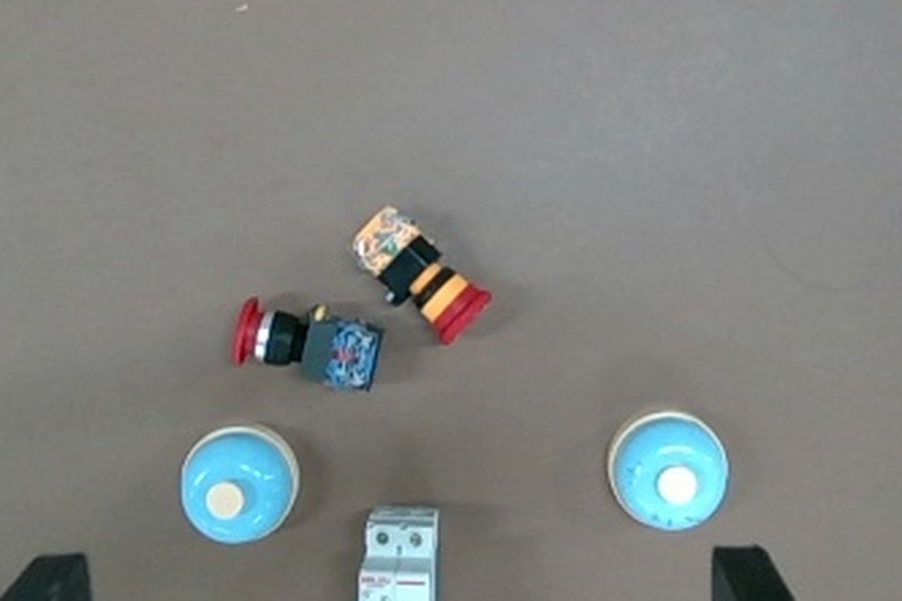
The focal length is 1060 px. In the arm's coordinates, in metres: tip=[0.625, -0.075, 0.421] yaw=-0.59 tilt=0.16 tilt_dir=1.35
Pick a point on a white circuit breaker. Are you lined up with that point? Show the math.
White circuit breaker: pixel (395, 591)
Spot straight below the gripper: (489, 317)
Gap right in the image: about -0.047 m
Gap up in the image: about -0.131 m
Image right, in the arm's axes = (cos(yaw), sin(yaw)) = (cos(-0.59), sin(-0.59)) = (0.831, -0.556)
Image up, in the arm's axes = (-sin(yaw), cos(yaw)) = (0.556, 0.831)
Move = gap right * image right + gap up * image up = -0.047 * (0.831, -0.556) + (-0.131) * (0.556, 0.831) = (-0.112, -0.083) m
New position = tip + move = (0.625, -0.075) + (-0.112, -0.083) = (0.513, -0.158) m
Length of the move = sqrt((-0.112)^2 + (-0.083)^2) = 0.139 m
Lined up (within 0.02 m)? 0.139 >= 0.02, so no
